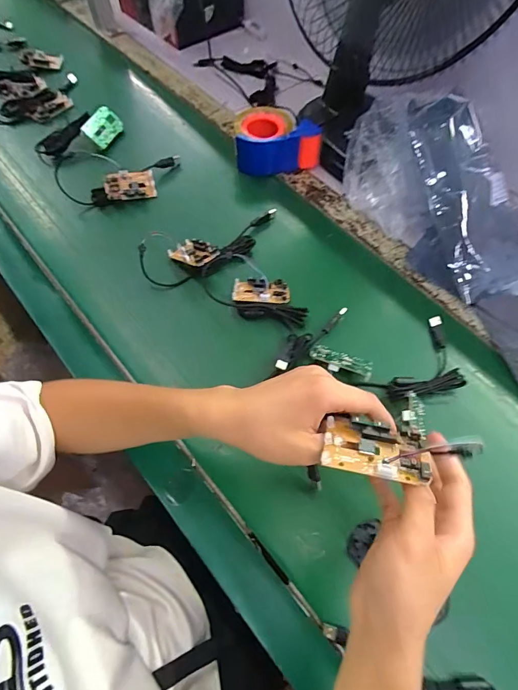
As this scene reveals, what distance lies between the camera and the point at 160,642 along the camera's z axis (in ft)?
1.341

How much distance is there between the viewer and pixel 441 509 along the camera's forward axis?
0.906 ft

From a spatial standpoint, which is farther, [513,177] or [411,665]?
[513,177]

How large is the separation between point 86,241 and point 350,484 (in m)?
0.583

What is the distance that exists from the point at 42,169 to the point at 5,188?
7.3 cm

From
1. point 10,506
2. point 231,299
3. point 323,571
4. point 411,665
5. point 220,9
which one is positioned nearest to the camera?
point 411,665

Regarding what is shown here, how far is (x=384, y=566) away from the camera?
25.0 centimetres

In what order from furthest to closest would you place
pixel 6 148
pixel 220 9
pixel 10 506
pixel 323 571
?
pixel 220 9 → pixel 6 148 → pixel 323 571 → pixel 10 506

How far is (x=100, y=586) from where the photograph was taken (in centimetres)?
39.0

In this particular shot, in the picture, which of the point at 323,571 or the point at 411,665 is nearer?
the point at 411,665

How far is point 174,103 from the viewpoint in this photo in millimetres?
890

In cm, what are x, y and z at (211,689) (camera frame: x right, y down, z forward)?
(-5.4, 39.4, 39.5)

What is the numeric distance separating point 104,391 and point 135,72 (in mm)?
887

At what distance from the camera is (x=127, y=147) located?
81.7 centimetres

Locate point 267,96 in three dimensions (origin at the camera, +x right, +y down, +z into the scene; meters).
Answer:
(0.017, -0.499, 0.841)

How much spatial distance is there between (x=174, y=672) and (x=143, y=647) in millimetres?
45

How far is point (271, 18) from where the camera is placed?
971mm

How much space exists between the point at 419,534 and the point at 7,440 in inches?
13.05

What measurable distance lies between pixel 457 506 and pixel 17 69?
117.9 centimetres

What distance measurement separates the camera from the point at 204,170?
2.424ft

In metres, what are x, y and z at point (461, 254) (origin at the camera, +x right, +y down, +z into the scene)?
(0.284, -0.121, 0.551)

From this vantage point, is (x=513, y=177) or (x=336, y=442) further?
(x=513, y=177)

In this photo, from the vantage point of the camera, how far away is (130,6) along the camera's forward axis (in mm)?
1100
